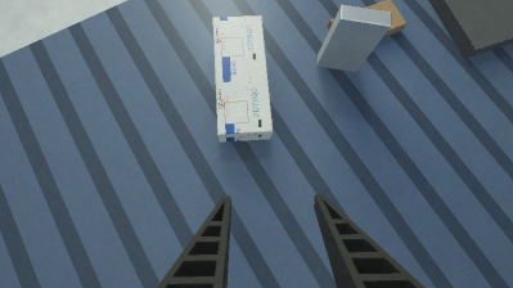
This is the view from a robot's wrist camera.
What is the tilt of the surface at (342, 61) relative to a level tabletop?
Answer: 90 deg
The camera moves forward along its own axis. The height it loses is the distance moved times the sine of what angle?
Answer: 75 deg
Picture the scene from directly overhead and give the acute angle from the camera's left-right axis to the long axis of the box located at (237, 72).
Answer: 86 deg
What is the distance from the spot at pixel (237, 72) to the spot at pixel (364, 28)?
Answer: 11 cm
